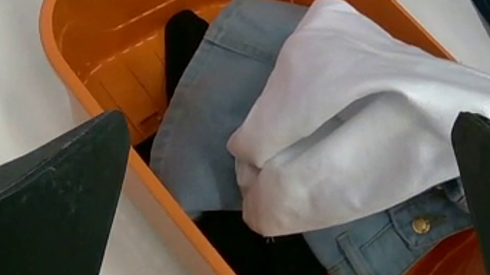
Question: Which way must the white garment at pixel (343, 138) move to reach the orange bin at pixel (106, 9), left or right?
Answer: left

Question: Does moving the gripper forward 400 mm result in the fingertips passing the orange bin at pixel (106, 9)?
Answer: Yes.

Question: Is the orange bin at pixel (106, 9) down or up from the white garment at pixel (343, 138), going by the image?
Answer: up

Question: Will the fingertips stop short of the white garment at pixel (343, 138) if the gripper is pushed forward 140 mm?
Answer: No.

